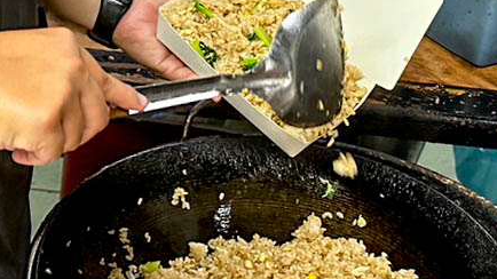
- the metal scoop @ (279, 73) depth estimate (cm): 152
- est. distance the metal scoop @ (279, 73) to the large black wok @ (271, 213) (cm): 20
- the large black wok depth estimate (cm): 165
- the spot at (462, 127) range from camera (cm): 171
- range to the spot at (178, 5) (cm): 163
